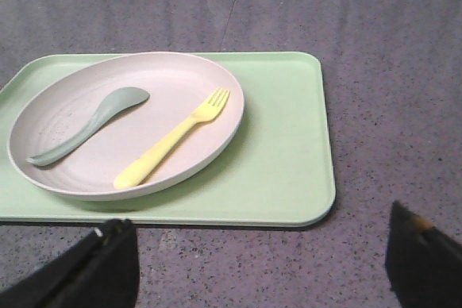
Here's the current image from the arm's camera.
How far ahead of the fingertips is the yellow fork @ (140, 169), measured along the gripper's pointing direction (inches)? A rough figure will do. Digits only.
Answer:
9
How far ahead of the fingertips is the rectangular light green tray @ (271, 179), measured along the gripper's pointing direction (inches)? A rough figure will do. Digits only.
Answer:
8
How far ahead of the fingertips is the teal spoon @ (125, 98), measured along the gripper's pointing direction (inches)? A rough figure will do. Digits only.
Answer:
12
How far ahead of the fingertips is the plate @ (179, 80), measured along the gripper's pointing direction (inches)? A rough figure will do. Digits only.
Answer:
14
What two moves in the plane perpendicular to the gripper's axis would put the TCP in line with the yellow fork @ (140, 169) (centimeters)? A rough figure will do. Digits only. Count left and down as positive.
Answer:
[10, 8]
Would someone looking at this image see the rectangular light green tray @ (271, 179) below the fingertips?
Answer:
no
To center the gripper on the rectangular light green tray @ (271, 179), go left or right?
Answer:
right
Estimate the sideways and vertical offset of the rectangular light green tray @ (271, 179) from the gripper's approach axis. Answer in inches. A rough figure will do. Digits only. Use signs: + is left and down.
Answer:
[-1, 3]
